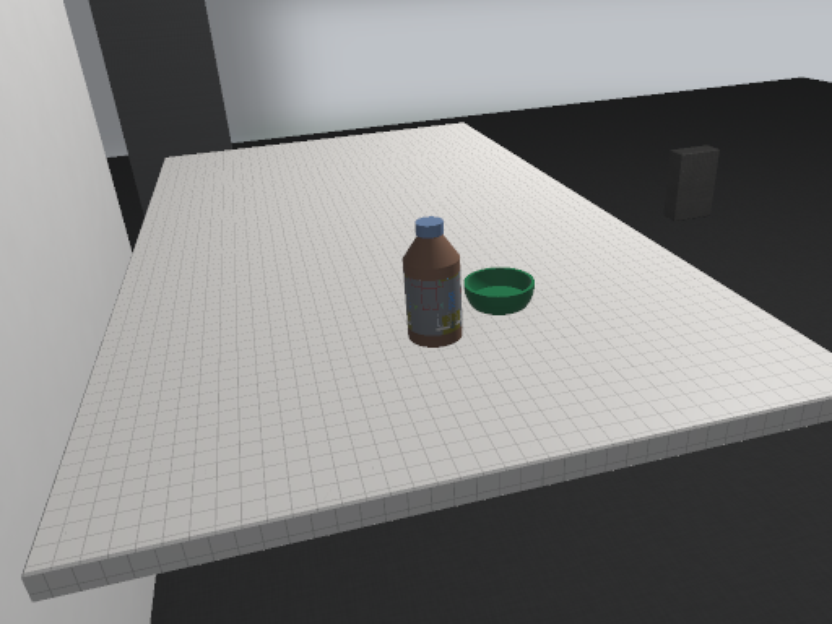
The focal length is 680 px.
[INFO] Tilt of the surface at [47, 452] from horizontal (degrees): 90
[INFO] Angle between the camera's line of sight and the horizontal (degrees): 27
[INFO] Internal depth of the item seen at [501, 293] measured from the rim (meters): 0.02
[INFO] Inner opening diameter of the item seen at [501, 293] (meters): 0.08
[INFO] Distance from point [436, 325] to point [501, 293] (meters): 0.14
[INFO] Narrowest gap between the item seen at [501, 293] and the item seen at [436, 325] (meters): 0.03
